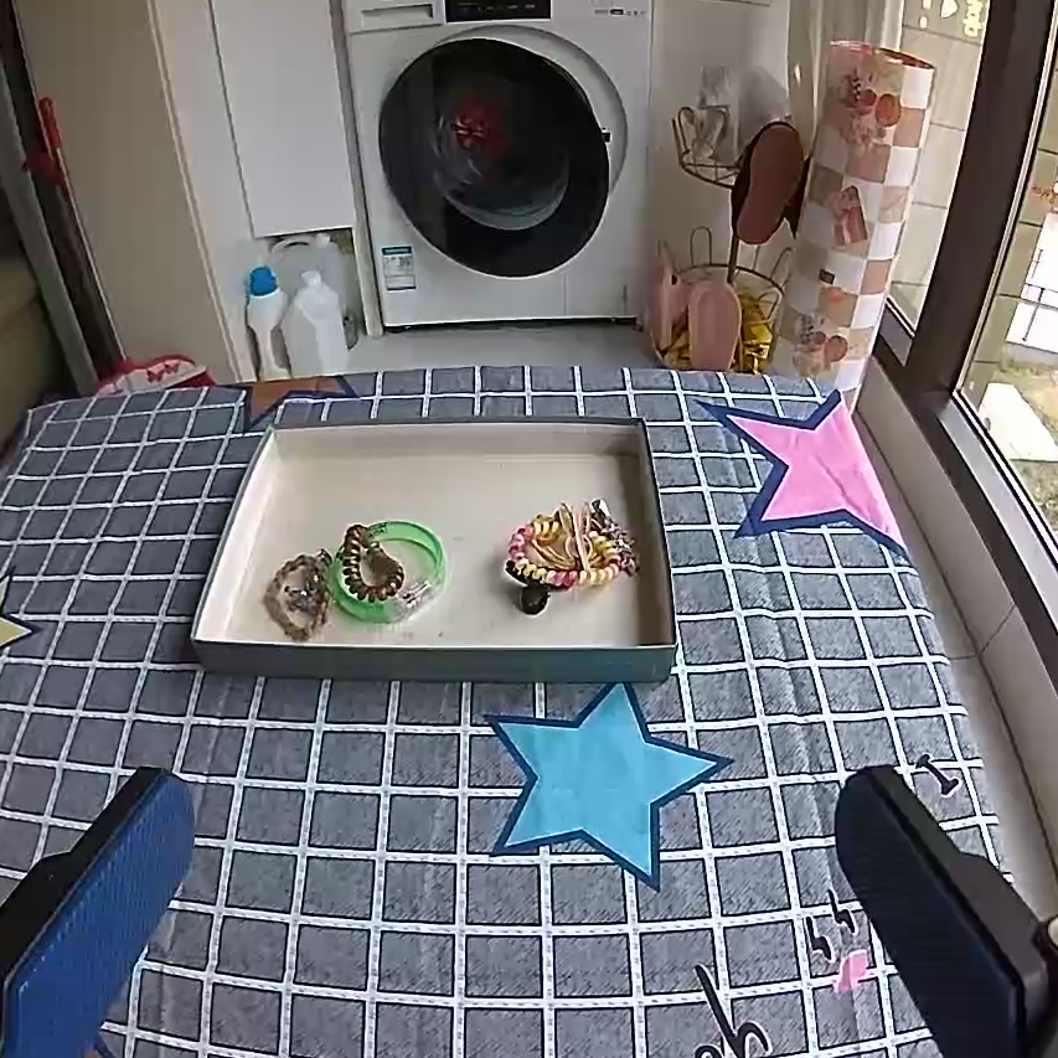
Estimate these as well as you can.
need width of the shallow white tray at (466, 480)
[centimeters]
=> 30.4 centimeters
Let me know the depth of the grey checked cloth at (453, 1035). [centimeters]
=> 31.2 centimeters
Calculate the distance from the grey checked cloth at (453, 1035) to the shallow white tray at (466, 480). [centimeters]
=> 37.9 centimeters
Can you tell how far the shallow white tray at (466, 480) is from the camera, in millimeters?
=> 563 millimeters
